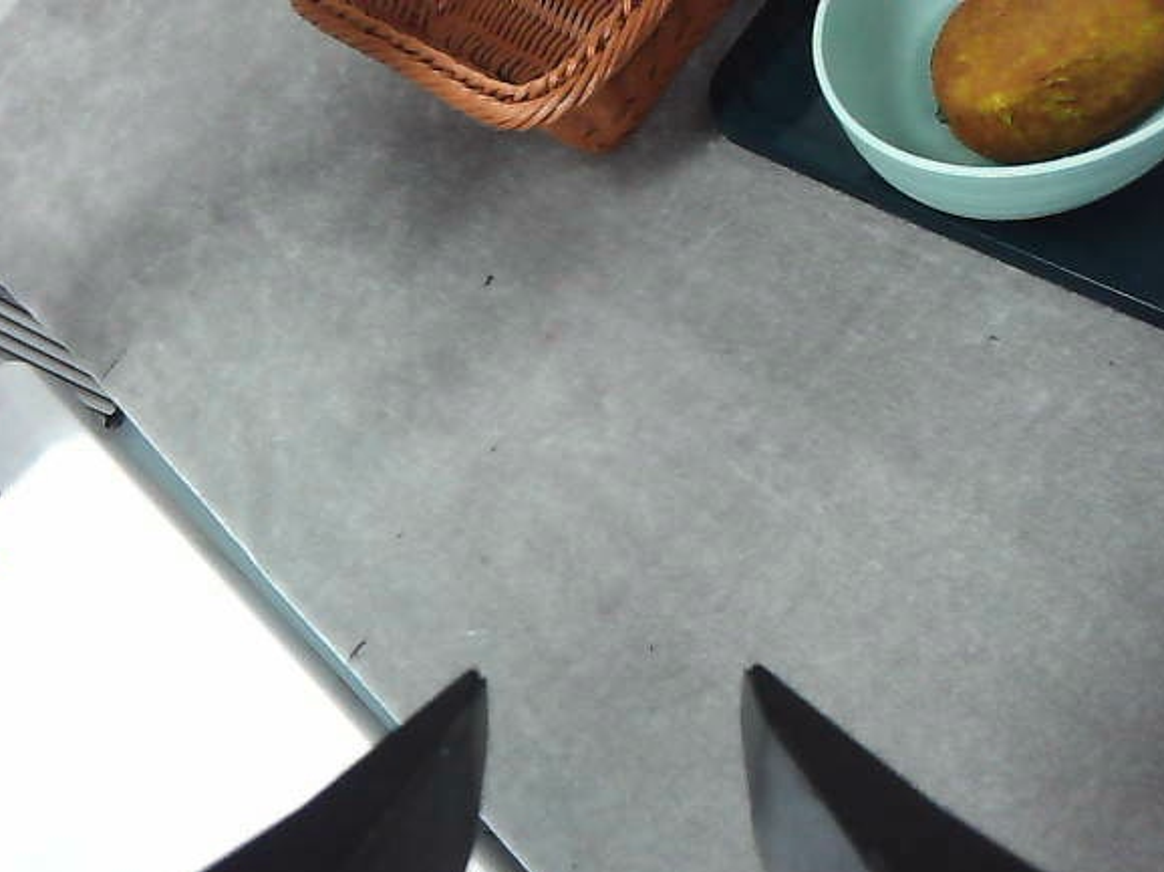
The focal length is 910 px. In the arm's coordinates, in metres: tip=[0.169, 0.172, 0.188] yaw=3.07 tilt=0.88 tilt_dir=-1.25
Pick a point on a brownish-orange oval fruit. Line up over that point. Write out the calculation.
Brownish-orange oval fruit: at (1062, 69)
Spot straight below the gripper: (850, 800)
Offset right in the image ≈ 0.089 m
Offset up in the image ≈ 0.192 m
Image right, in the arm's axes = (cos(yaw), sin(yaw)) = (cos(3.07), sin(3.07)) = (-0.997, 0.072)
Image up, in the arm's axes = (-sin(yaw), cos(yaw)) = (-0.072, -0.997)
Move = offset right × image right + offset up × image up = 0.089 × (-0.997, 0.072) + 0.192 × (-0.072, -0.997) = (-0.103, -0.185) m
Target = tip + move = (0.169, 0.172) + (-0.103, -0.185) = (0.066, -0.013) m
Length of the move = √((-0.103)² + (-0.185)²) = 0.212 m
Lined up before the move (within 0.02 m)? 0.212 ≥ 0.02, so no
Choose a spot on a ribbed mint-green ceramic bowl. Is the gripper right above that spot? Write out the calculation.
Ribbed mint-green ceramic bowl: at (1001, 192)
Spot straight below the gripper: (850, 800)
Offset right in the image ≈ 0.067 m
Offset up in the image ≈ 0.157 m
Image right, in the arm's axes = (cos(yaw), sin(yaw)) = (cos(3.07), sin(3.07)) = (-0.997, 0.072)
Image up, in the arm's axes = (-sin(yaw), cos(yaw)) = (-0.072, -0.997)
Move = offset right × image right + offset up × image up = 0.067 × (-0.997, 0.072) + 0.157 × (-0.072, -0.997) = (-0.078, -0.152) m
Target = tip + move = (0.169, 0.172) + (-0.078, -0.152) = (0.091, 0.020) m
Length of the move = √((-0.078)² + (-0.152)²) = 0.171 m
Lined up (within 0.02 m)? 0.171 ≥ 0.02, so no
